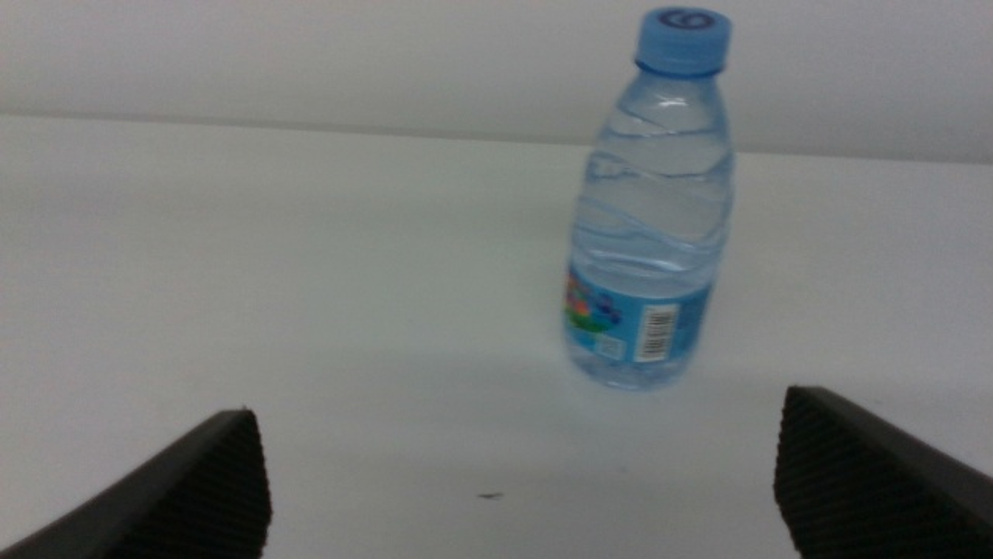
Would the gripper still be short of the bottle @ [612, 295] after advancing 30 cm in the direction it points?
No.

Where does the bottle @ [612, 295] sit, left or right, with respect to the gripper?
Right.

